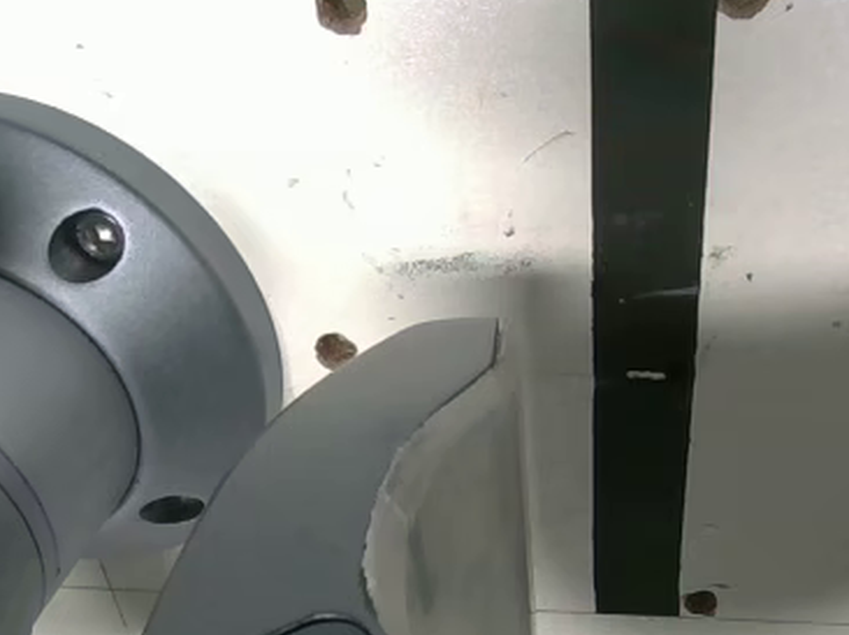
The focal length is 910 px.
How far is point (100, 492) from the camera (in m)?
0.163
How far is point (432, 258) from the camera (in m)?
0.171
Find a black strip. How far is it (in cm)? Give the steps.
Position in the image: (648, 274)
Edge pixels: (592, 266), (701, 266)
Size in the image = 701 − 592 = 109 px
True size ≈ 2.0 cm
Distance = focal length × true size / size in the image = 910 × 2.0 / 109 = 16.7 cm
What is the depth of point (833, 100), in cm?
14.8
